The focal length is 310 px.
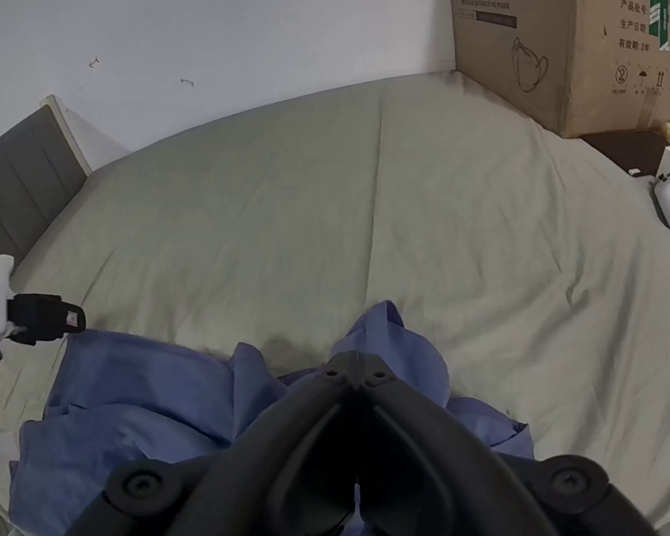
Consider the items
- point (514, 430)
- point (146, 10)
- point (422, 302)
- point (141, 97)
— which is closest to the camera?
point (514, 430)

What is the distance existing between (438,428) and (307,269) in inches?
12.39

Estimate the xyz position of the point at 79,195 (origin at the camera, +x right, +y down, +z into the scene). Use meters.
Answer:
(-0.898, -0.217, 0.831)

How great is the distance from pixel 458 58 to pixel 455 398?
1037mm

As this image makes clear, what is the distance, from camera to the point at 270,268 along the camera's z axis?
15.28 inches

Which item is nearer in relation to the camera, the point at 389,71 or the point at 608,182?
the point at 608,182

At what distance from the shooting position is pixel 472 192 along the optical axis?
404 mm

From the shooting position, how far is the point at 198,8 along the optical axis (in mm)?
670

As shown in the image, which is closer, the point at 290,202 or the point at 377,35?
the point at 290,202

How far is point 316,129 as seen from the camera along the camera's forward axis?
669 mm

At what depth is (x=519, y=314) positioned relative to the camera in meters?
0.271

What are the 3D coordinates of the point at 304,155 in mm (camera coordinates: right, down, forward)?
(-63, -222, 586)

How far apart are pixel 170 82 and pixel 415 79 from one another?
827 millimetres

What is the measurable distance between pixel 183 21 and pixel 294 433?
112.2 cm

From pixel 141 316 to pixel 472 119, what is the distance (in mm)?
706

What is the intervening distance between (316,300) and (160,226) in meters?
0.374

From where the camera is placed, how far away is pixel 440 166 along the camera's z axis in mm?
462

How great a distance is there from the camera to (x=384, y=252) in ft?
1.196

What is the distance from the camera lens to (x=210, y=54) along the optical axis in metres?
0.789

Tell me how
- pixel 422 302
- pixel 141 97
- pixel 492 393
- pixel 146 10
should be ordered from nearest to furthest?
pixel 492 393, pixel 422 302, pixel 146 10, pixel 141 97

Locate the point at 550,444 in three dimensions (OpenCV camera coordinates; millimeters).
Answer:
(168, 149, 186)

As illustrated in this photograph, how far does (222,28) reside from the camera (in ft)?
2.402

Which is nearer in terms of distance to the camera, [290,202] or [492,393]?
[492,393]
